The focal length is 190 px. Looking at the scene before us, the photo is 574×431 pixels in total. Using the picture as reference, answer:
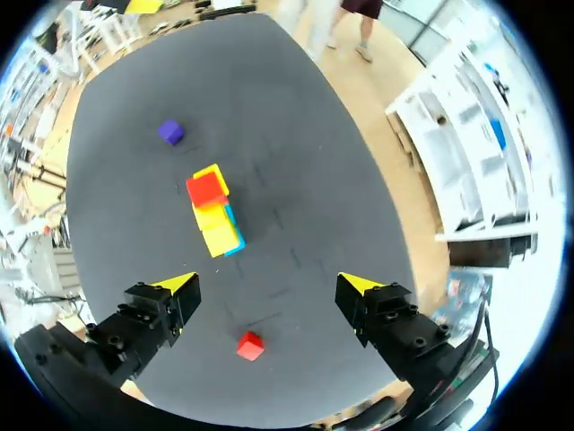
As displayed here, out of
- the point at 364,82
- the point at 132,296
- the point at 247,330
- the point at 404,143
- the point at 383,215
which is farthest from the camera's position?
the point at 364,82

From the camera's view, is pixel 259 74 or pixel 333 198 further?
pixel 259 74

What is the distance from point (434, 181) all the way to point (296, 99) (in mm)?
1328

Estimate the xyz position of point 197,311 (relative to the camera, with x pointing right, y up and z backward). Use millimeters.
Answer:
(-123, -163, -254)

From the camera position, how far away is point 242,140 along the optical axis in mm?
300

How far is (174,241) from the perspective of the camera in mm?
266

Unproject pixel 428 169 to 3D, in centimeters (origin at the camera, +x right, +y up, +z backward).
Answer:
(113.4, 29.5, -103.7)

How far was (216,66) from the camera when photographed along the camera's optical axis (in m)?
0.321

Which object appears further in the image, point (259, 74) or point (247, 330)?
point (259, 74)

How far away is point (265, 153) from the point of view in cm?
30.0

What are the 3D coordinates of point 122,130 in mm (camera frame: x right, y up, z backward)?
(-325, 168, -281)

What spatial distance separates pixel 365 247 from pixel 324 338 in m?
0.177

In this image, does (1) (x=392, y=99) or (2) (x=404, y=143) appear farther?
(1) (x=392, y=99)

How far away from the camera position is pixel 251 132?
0.304 meters

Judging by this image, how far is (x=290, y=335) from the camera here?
10.31 inches

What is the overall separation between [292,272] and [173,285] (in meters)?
0.219

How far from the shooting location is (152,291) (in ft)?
0.221

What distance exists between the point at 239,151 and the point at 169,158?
0.123m

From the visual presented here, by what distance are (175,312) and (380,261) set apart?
1.076ft

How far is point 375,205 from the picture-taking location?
0.306 metres

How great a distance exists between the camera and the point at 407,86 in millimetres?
1335

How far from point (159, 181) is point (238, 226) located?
158mm

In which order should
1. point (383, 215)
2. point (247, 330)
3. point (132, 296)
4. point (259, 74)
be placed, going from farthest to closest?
point (259, 74)
point (383, 215)
point (247, 330)
point (132, 296)
